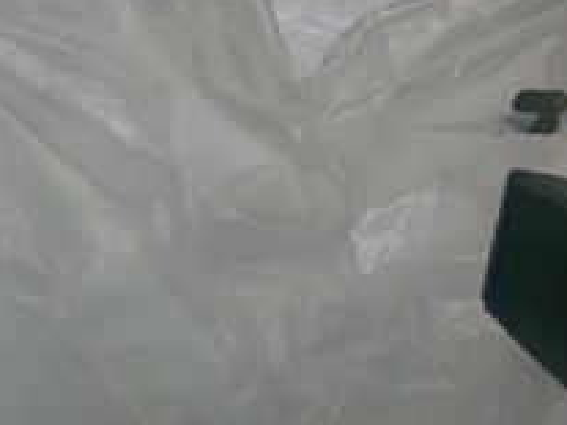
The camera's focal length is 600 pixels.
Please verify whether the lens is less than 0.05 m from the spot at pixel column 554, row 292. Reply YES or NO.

NO

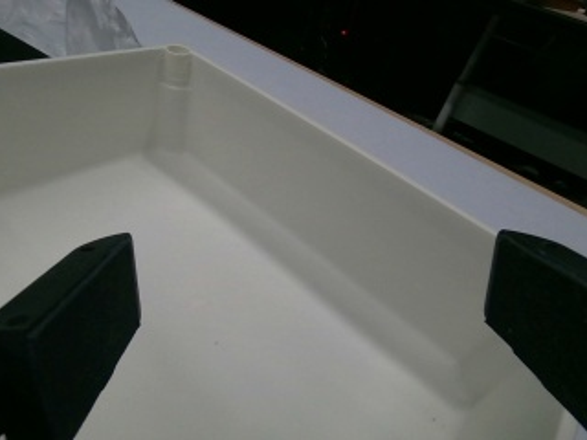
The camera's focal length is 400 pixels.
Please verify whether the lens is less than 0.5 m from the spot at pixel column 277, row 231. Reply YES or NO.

YES

